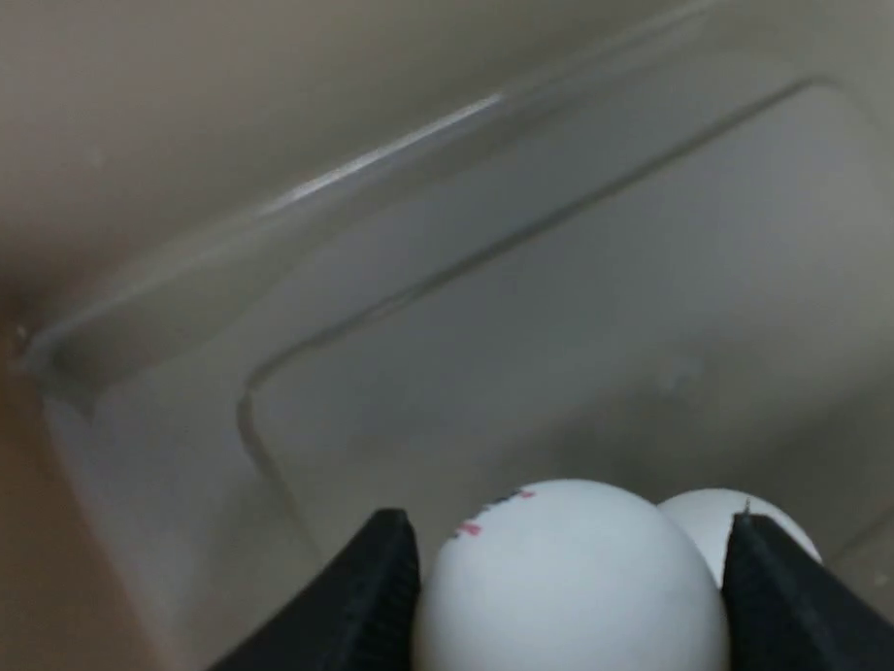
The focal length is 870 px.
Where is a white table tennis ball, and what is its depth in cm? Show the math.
Pixel: (572, 610)
Edges: (422, 589), (715, 589)
Apparent size = 715 - 422 = 293 px
True size ≈ 3.6 cm
Depth = focal length * true size / apparent size = 870 * 3.6 / 293 = 10.7 cm
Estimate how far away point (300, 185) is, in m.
0.198
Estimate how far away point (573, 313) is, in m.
0.205
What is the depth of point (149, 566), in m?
0.170
